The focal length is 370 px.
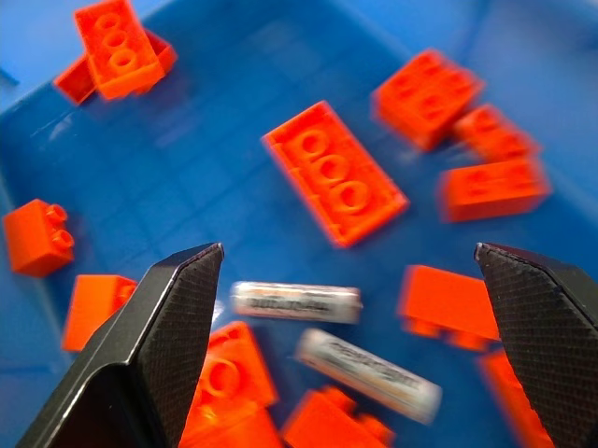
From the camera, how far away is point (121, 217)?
0.583 feet

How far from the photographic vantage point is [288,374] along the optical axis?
5.38 inches

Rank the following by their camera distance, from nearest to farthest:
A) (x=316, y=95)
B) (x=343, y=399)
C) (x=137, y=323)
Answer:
(x=137, y=323) < (x=343, y=399) < (x=316, y=95)

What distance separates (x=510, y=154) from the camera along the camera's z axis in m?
0.14

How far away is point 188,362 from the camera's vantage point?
0.07 meters

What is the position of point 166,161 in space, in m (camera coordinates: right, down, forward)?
(-0.064, -0.032, 0.185)

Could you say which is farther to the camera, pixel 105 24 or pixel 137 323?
pixel 105 24

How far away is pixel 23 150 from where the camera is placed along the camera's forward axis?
0.20 m

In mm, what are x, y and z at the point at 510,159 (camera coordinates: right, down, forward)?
(83, -25, 139)

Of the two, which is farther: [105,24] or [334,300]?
[105,24]

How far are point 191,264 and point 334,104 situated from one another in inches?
4.96

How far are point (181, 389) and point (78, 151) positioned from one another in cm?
17.2

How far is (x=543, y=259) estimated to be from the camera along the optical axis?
0.261 ft

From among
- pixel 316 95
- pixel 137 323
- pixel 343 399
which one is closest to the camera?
pixel 137 323

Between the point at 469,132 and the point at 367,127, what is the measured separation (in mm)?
44

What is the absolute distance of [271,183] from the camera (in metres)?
0.17

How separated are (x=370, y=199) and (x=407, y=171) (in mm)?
26

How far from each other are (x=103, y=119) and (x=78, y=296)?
0.10 meters

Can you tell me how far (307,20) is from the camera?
20.2cm

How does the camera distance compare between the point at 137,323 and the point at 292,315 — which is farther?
the point at 292,315

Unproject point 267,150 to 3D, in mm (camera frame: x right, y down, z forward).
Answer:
(-13, -35, 177)

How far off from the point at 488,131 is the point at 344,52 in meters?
0.08

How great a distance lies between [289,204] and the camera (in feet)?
0.54
